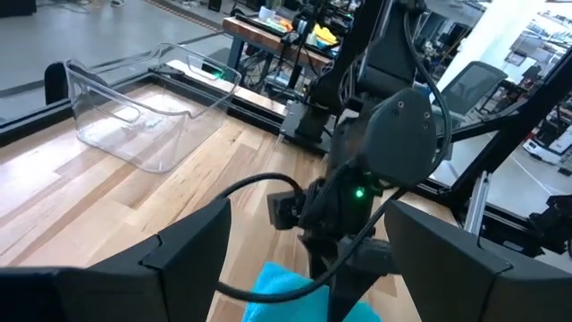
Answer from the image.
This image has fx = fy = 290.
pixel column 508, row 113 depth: 53.1 centimeters
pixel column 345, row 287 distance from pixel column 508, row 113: 49.8 centimeters
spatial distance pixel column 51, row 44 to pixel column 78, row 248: 291.8 centimeters
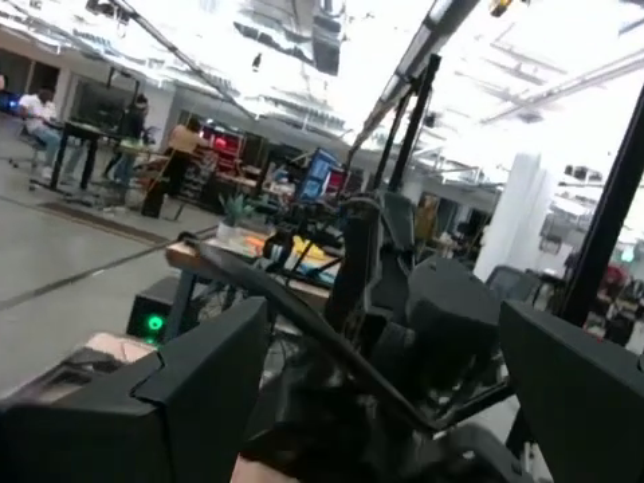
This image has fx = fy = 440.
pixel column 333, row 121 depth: 542.5 centimeters
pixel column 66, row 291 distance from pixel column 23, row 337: 70.8 centimeters
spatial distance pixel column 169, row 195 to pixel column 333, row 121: 228.1 centimeters
